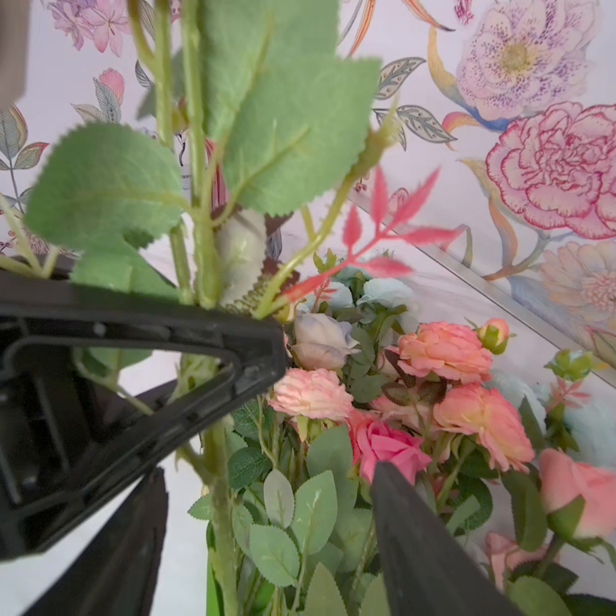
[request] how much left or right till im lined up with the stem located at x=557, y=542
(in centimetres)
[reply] right: 21.0 centimetres
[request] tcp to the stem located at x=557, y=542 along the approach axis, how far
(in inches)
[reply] ~3.5 inches
